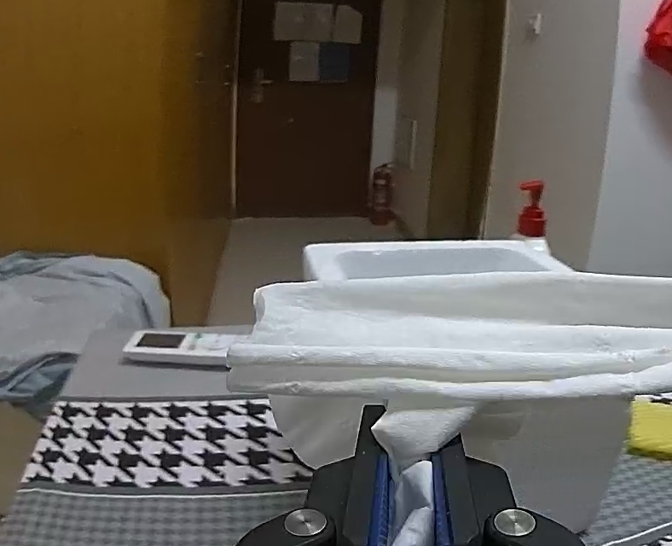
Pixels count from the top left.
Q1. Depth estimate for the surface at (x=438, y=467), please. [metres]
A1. Roughly 0.094 metres from the viewpoint.

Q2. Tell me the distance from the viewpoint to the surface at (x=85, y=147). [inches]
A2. Maybe 51.7 inches.

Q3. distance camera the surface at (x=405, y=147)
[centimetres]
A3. Depth: 356.5 centimetres.

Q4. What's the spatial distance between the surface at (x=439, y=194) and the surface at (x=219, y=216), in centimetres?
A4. About 127.9 centimetres apart.

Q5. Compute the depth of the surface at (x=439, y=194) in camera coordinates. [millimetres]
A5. Approximately 3003 millimetres.

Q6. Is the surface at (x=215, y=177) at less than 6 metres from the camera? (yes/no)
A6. yes

